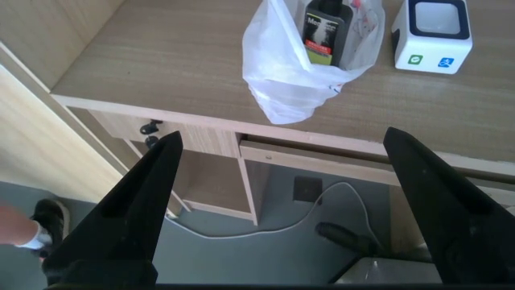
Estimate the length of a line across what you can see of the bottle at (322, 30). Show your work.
Actual size ≈ 6.3 cm
Opposite edges: (303, 28), (346, 34)
Size in pixels = √((346 − 303)² + (34 − 28)²) = 43 px
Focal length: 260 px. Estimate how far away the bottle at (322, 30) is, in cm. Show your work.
Distance = focal length × actual size ÷ size in pixels = 260 × 6.3 ÷ 43 = 38.1 cm
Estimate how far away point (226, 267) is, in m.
0.952
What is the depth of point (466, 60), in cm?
44.5
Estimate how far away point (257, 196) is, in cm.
87.7
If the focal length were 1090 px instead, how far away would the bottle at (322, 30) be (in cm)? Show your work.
Distance = focal length × actual size ÷ size in pixels = 1090 × 6.3 ÷ 43 = 159.7 cm
